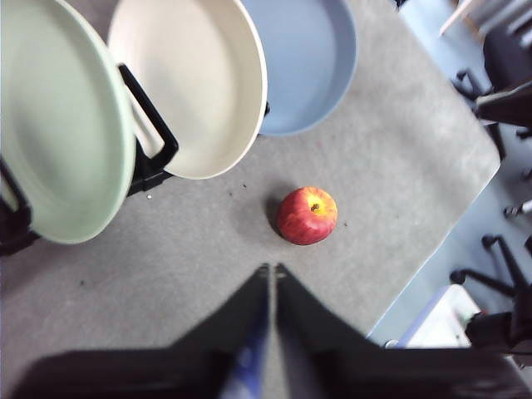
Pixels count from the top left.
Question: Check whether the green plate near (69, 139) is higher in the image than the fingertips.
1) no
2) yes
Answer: 2

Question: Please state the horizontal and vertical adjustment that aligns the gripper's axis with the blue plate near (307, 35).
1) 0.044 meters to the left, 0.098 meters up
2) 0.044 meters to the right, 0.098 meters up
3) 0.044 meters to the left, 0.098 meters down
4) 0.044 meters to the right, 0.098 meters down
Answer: 2

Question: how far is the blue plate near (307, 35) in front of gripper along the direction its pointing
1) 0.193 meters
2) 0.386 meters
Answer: 2

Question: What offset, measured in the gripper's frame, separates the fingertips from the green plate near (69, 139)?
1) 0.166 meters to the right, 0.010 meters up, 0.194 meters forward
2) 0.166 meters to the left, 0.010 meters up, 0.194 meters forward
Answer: 2

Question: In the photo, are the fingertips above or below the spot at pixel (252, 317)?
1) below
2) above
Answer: 2

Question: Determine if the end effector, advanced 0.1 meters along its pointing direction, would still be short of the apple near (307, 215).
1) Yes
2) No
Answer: 1

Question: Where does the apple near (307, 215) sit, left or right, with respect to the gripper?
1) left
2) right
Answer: 2

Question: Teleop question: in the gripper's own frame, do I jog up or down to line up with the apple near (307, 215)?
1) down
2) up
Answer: 1

